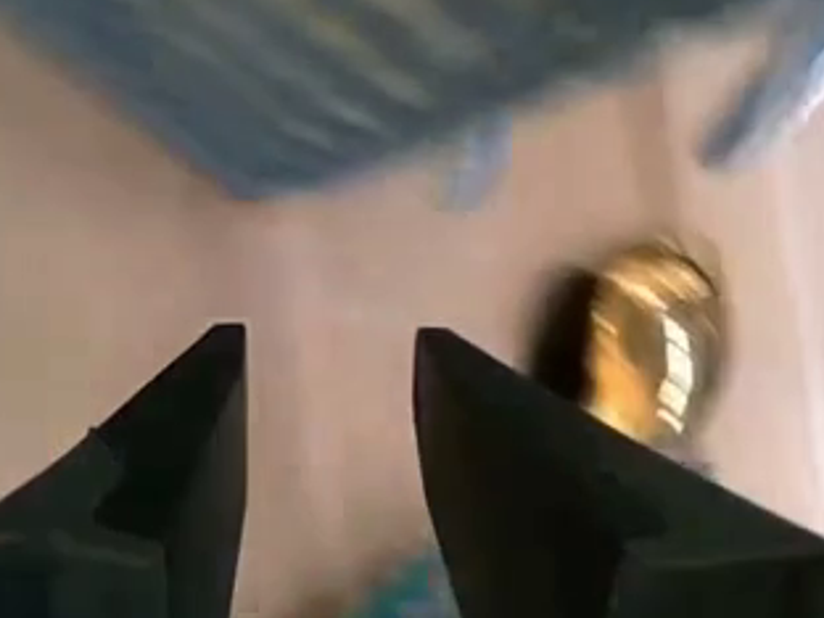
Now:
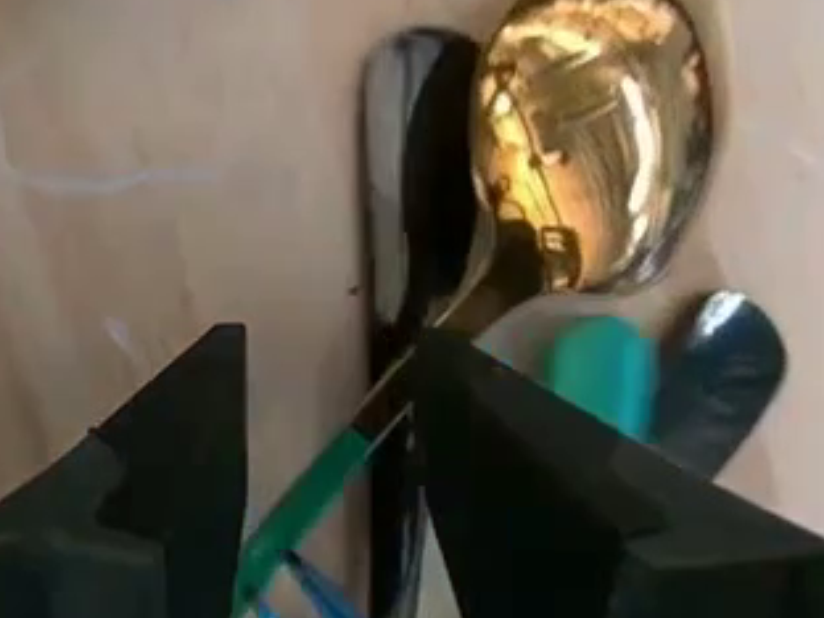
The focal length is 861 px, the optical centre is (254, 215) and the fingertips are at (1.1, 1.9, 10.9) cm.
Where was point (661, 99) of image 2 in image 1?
[690, 338]
